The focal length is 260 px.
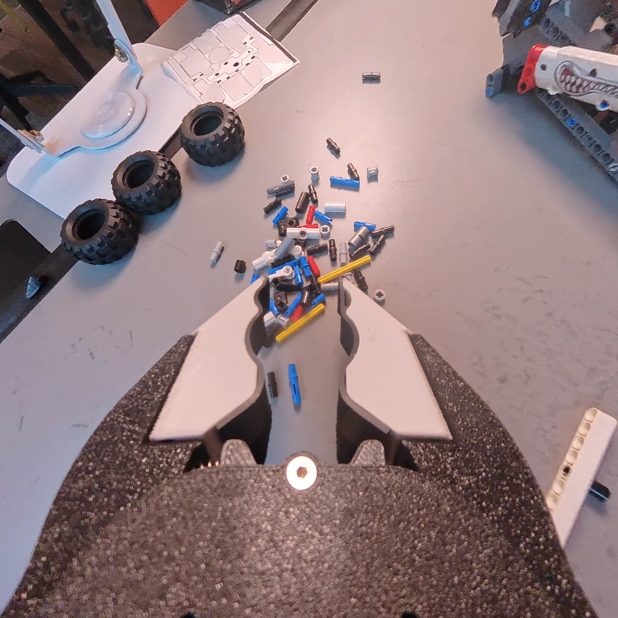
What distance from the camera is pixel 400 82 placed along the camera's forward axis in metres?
0.229

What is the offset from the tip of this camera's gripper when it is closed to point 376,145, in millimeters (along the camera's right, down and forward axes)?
(55, -121, 61)

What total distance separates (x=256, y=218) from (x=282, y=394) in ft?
0.457

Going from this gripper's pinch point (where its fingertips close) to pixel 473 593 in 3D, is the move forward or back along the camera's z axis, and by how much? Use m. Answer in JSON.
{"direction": "back", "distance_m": 0.114}

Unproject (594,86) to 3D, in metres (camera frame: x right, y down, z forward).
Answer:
(0.159, -0.124, 0.144)

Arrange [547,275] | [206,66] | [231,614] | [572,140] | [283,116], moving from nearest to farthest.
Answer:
[231,614], [547,275], [572,140], [283,116], [206,66]

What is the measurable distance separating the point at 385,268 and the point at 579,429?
133 mm

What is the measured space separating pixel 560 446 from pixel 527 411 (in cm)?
2.0

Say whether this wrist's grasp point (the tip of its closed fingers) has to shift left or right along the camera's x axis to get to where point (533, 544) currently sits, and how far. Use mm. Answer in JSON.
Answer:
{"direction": "right", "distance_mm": 40}

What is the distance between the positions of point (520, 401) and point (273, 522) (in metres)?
0.158

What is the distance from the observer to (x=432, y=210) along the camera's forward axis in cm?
18.7

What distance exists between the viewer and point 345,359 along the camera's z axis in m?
0.167

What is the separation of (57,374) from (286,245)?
0.202 meters

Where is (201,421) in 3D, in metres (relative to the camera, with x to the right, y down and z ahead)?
(-0.027, 0.028, 0.066)

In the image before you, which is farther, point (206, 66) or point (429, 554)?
point (206, 66)

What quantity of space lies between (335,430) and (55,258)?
0.286 m

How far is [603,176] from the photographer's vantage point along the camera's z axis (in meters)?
0.173

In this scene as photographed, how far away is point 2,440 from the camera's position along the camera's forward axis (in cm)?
18.9

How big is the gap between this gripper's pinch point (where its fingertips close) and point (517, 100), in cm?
22.5

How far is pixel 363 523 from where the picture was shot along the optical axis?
0.045 metres

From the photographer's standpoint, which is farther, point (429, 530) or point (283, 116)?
point (283, 116)

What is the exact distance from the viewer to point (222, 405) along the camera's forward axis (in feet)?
0.228

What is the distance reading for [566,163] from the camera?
180 millimetres

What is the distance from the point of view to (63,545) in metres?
0.046

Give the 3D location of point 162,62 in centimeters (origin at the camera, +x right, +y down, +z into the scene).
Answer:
(-16.6, -28.0, 29.5)

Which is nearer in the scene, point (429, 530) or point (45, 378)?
point (429, 530)

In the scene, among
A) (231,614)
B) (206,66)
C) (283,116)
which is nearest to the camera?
(231,614)
